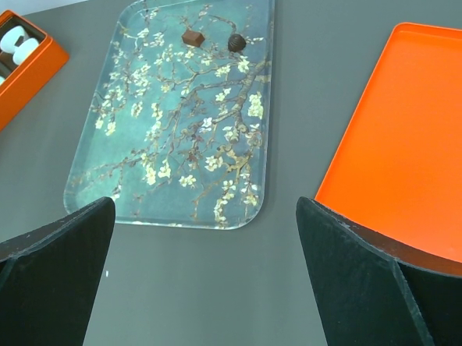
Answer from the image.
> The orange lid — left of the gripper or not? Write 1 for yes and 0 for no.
0
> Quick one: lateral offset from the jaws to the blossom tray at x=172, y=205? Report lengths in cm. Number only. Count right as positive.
-5.0
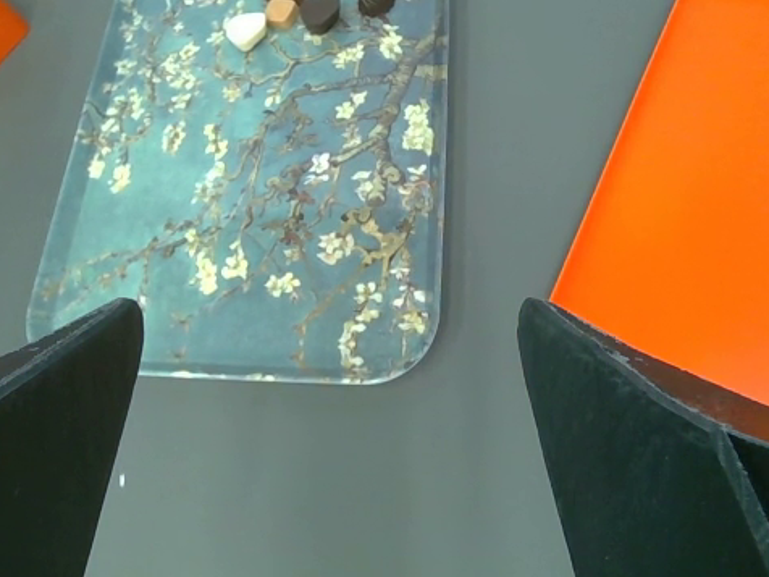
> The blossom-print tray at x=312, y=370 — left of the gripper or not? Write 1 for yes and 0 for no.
1
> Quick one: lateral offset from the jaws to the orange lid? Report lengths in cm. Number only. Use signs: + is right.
23.9
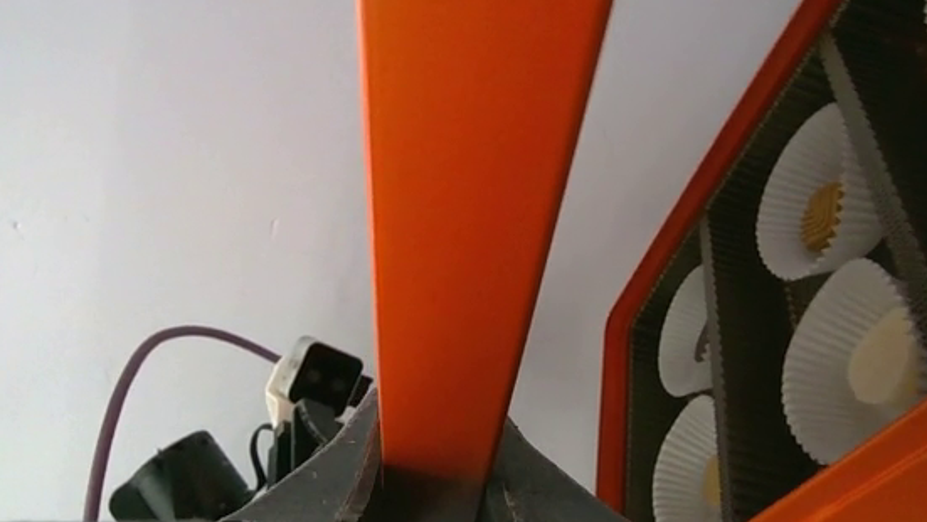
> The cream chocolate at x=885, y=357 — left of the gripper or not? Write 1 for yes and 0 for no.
0
